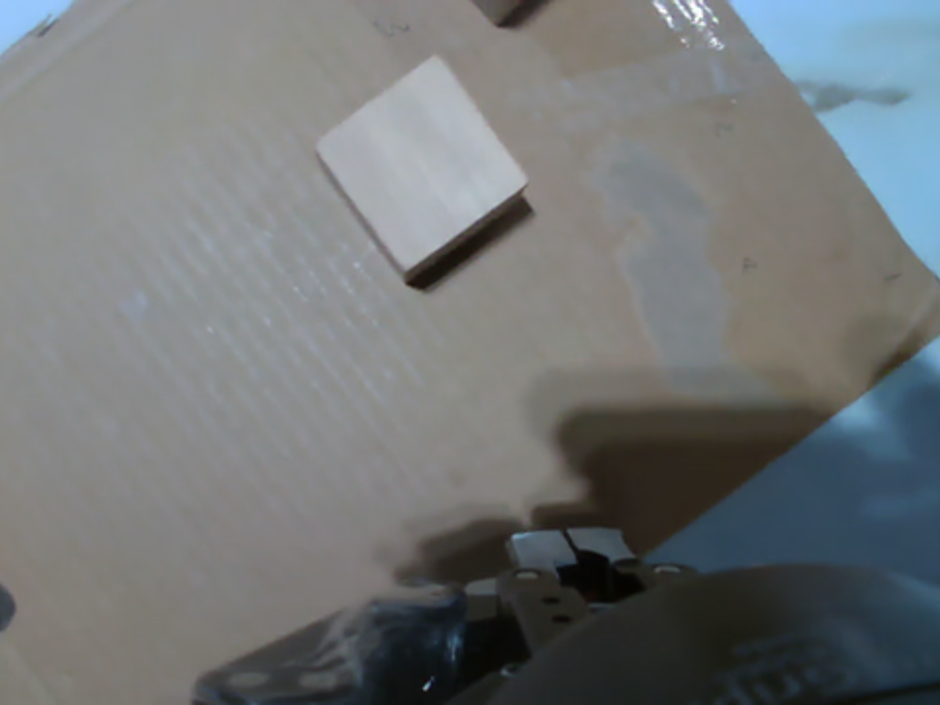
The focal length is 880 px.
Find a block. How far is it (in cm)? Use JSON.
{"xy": [420, 163], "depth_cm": 27.5}
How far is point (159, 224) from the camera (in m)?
0.326
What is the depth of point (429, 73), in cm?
27.5
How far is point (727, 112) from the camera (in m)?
0.325
